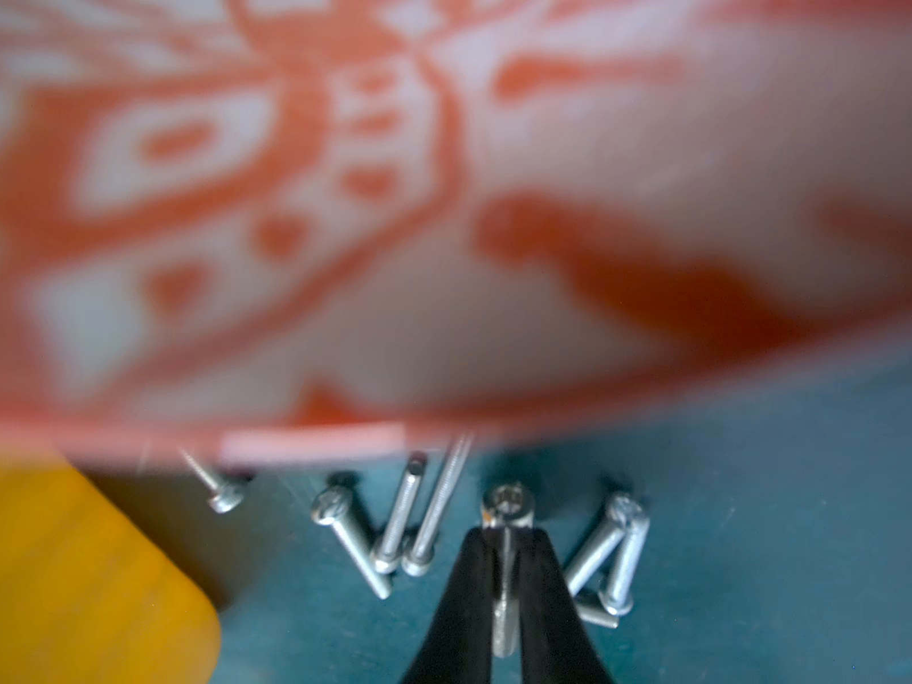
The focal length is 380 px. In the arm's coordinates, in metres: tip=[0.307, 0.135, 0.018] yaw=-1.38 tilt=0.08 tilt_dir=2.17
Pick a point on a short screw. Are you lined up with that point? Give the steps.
Short screw: at (617, 599)
Spot straight below the gripper: (499, 521)
Offset right in the picture ≈ 0.034 m
Offset up in the picture ≈ -0.025 m
Picture right, in the arm's axes = (cos(yaw), sin(yaw)) = (cos(-1.38), sin(-1.38)) = (0.190, -0.982)
Picture up, in the arm's axes = (-sin(yaw), cos(yaw)) = (0.982, 0.190)
Move = offset right × picture right + offset up × picture up = 0.034 × (0.190, -0.982) + (-0.025) × (0.982, 0.190) = (-0.018, -0.038) m
Goal = tip + move = (0.307, 0.135) + (-0.018, -0.038) = (0.289, 0.097) m
Length of the move = √((-0.018)² + (-0.038)²) = 0.042 m
Lined up (within 0.02 m)? 0.042 ≥ 0.02, so no
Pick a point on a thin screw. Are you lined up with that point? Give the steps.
Thin screw: at (419, 557)
Spot straight below the gripper: (499, 521)
Offset right in the picture ≈ -0.023 m
Offset up in the picture ≈ -0.014 m
Picture right, in the arm's axes = (cos(yaw), sin(yaw)) = (cos(-1.38), sin(-1.38)) = (0.190, -0.982)
Picture up, in the arm's axes = (-sin(yaw), cos(yaw)) = (0.982, 0.190)
Move = offset right × picture right + offset up × picture up = -0.023 × (0.190, -0.982) + (-0.014) × (0.982, 0.190) = (-0.018, 0.020) m
Goal = tip + move = (0.307, 0.135) + (-0.018, 0.020) = (0.289, 0.155) m
Length of the move = √((-0.018)² + 0.020²) = 0.027 m
Lined up (within 0.02 m)? 0.027 ≥ 0.02, so no
